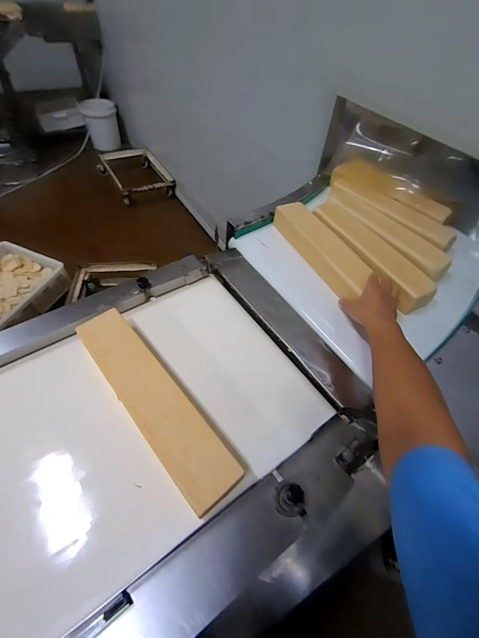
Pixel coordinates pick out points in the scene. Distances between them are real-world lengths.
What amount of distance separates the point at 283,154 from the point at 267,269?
1668mm

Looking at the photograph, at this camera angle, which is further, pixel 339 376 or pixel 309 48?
pixel 309 48

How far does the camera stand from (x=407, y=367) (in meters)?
0.383

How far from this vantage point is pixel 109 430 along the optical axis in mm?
638

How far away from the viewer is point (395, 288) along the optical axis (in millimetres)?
589

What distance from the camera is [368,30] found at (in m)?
1.490

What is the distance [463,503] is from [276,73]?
277.1 centimetres

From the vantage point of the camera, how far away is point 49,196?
2.282 metres

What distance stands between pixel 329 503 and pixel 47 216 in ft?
8.768

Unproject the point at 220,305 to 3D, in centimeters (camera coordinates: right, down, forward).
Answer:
(-4.2, -3.0, 64.3)

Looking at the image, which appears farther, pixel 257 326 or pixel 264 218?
pixel 264 218

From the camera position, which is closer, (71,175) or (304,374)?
(304,374)

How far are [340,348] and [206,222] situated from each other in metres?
1.973

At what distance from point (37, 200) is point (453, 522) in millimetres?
2865

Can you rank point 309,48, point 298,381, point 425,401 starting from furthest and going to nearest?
point 309,48, point 298,381, point 425,401

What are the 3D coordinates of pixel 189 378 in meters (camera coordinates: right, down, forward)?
(-0.089, 0.106, 0.532)

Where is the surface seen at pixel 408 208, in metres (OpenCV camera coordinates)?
(0.462, -0.303, 0.811)

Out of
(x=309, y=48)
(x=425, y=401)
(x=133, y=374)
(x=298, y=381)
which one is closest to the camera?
(x=425, y=401)

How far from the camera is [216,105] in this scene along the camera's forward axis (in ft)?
7.861

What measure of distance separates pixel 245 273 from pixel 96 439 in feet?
1.599

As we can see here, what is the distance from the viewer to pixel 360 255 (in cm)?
67.1

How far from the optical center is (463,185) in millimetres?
873

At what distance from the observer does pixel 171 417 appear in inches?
16.90
